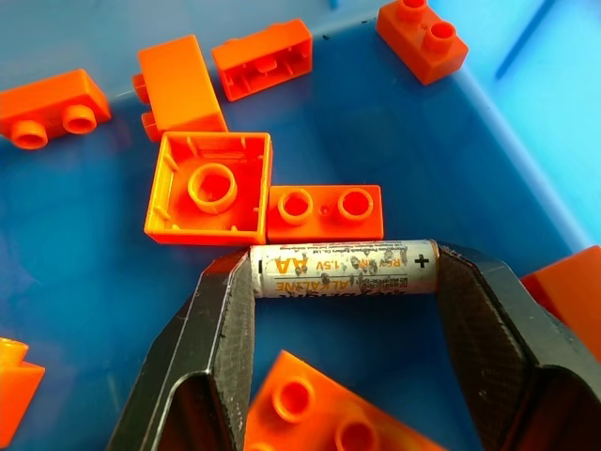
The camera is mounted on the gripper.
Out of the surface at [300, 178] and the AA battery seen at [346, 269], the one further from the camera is the surface at [300, 178].
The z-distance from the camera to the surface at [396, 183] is eleven centimetres.
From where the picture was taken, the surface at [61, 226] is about eleven centimetres away.
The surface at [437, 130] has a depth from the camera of twelve centimetres.
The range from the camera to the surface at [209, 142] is eleven centimetres.
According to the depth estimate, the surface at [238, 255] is ten centimetres from the camera.
